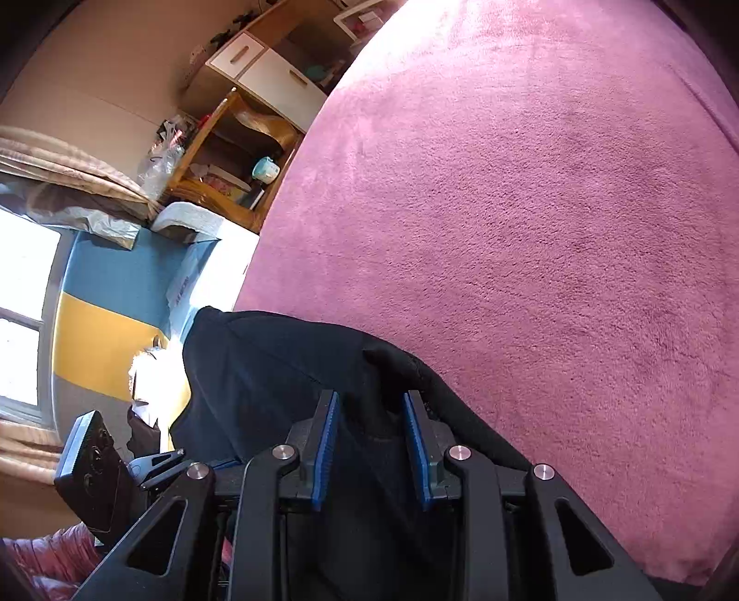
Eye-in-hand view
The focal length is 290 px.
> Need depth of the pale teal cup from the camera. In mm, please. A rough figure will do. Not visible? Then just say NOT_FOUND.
It's roughly 1011 mm from the lens.
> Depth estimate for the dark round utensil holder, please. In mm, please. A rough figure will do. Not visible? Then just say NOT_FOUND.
NOT_FOUND
